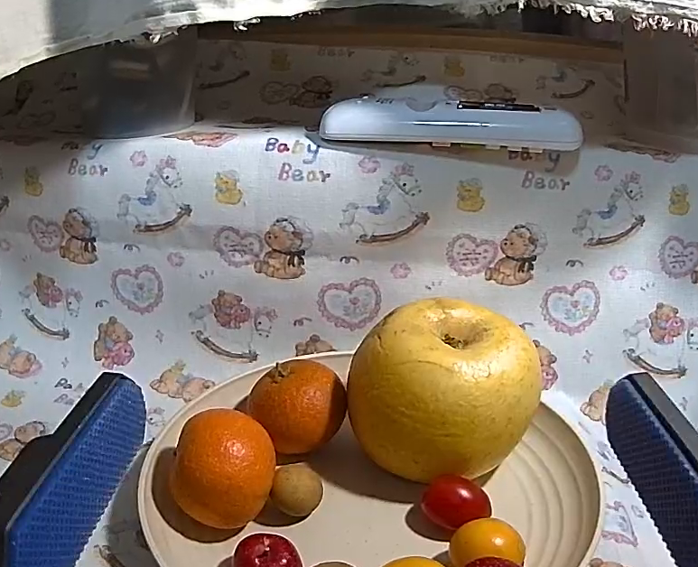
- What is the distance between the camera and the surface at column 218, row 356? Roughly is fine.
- That's 335 mm.
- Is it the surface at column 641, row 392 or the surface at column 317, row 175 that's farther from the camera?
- The surface at column 317, row 175 lies farther out.
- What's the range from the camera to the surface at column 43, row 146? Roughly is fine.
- The camera is 302 mm from the surface at column 43, row 146.
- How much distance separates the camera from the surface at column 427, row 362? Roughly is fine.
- The camera is 222 mm from the surface at column 427, row 362.
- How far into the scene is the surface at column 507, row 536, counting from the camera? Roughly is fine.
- 182 mm or so.
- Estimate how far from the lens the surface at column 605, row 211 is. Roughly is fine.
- It's roughly 291 mm from the lens.
